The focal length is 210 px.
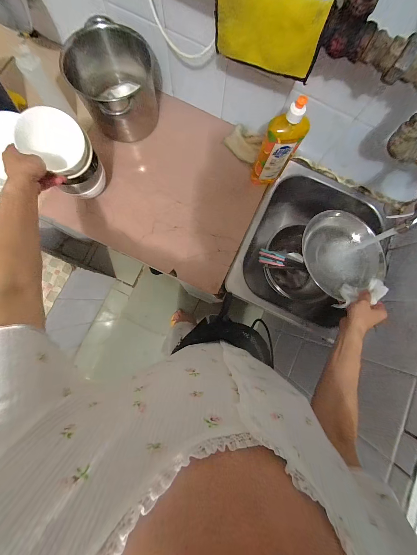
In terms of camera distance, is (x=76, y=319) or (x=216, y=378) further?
(x=76, y=319)

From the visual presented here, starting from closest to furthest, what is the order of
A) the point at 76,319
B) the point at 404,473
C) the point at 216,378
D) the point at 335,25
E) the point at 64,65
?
the point at 216,378 → the point at 335,25 → the point at 404,473 → the point at 64,65 → the point at 76,319

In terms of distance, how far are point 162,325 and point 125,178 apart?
0.94 m

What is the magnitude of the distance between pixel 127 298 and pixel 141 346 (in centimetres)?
31.6

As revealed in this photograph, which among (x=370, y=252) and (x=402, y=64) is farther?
(x=370, y=252)

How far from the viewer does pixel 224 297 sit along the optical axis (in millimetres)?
524

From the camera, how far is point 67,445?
14.8 cm

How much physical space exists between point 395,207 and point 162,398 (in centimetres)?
71.7

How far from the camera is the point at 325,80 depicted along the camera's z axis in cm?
39.3

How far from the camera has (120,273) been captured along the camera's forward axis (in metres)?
1.23

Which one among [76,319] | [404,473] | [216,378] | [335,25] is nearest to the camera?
[216,378]

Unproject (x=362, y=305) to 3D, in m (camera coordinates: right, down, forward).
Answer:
(0.312, 0.057, 0.417)

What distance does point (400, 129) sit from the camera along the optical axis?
346mm

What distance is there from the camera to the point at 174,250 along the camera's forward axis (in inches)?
20.86

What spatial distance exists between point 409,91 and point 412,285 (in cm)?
36.0

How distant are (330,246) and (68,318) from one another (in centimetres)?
125.4

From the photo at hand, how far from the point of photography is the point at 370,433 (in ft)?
1.28

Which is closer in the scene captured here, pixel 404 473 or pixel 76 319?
pixel 404 473

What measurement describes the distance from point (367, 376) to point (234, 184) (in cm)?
55.0

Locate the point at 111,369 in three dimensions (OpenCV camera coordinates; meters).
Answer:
(-0.580, 0.548, 1.230)

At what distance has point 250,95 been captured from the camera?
484 millimetres

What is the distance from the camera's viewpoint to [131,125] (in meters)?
0.54

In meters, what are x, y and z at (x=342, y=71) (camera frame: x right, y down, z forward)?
(0.242, -0.373, 0.373)
